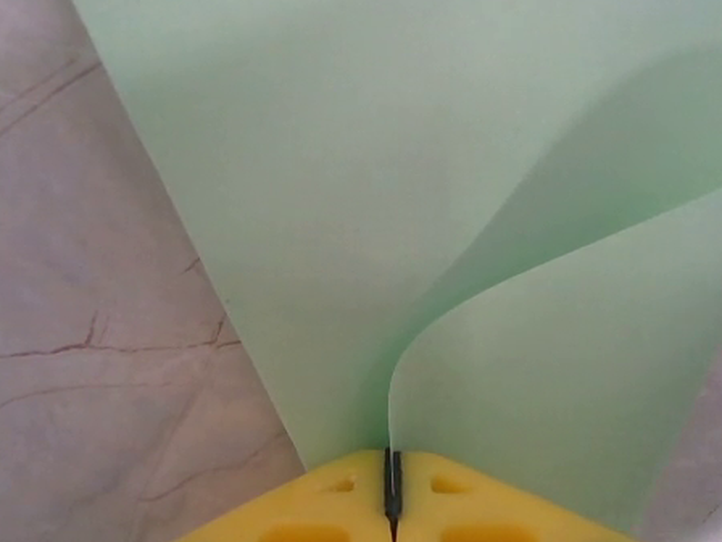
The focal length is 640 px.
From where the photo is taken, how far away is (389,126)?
0.281 feet

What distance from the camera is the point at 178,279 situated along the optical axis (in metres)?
0.079

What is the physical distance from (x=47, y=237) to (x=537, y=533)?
0.206 ft

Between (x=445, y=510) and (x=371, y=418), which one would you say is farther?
(x=371, y=418)

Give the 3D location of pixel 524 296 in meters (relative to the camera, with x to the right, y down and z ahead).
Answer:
(0.026, 0.004, 0.100)

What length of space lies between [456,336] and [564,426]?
0.029m

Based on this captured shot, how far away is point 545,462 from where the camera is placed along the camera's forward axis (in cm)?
10.7

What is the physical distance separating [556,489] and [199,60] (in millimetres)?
89

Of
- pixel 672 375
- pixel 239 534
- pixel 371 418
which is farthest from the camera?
pixel 672 375

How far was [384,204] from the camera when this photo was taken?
87mm

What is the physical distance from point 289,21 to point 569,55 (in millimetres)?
45

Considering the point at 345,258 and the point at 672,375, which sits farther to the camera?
the point at 672,375

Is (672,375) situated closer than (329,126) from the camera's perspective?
No

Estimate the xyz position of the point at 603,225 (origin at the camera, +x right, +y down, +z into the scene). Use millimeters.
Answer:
(41, -8, 104)

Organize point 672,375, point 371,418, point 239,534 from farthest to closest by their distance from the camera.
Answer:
point 672,375, point 371,418, point 239,534

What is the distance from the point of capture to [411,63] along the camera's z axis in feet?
0.280

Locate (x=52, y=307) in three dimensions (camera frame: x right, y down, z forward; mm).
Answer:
(-35, 4, 74)

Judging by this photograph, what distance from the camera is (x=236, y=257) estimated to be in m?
0.081

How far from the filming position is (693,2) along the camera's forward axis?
103mm

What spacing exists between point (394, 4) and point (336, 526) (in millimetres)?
65

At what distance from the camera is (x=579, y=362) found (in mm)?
107

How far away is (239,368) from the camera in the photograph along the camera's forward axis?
0.084 metres

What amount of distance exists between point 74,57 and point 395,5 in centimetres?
4.0
